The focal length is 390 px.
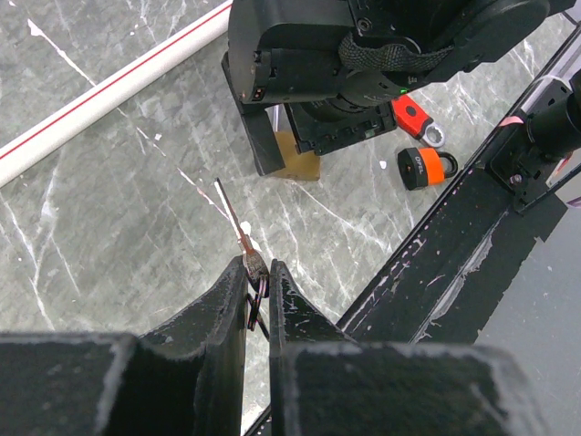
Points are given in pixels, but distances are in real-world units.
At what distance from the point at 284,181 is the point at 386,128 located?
0.115 metres

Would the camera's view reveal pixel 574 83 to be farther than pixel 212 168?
Yes

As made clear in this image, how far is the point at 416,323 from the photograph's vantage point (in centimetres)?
40.6

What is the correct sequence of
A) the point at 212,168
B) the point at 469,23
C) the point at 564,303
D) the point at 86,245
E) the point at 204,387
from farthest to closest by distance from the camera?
1. the point at 564,303
2. the point at 212,168
3. the point at 86,245
4. the point at 469,23
5. the point at 204,387

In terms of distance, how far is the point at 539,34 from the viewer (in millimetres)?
580

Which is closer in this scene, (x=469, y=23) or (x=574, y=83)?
(x=469, y=23)

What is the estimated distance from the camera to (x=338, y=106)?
0.274 meters

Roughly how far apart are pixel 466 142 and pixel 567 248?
0.578 ft

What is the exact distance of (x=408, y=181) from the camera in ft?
1.442

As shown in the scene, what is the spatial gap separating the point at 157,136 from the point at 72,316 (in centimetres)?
18.3

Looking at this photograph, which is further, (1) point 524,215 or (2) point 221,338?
(1) point 524,215

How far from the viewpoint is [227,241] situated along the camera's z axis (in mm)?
378

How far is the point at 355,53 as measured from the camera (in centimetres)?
19.8

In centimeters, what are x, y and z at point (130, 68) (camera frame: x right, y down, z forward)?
(-15.2, -14.2, 36.8)

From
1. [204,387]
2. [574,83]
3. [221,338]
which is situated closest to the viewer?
[204,387]

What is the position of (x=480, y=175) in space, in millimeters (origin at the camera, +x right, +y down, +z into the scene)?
(227, -51, 478)

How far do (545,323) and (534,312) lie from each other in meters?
0.018

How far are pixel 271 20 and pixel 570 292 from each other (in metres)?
0.478

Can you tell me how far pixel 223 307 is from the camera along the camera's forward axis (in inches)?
3.69

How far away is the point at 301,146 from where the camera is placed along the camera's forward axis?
1.035 ft

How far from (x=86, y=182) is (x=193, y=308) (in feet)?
1.033

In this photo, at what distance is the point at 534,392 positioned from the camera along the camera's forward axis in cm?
42.0

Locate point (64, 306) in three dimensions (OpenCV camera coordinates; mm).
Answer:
(-192, 75, 325)
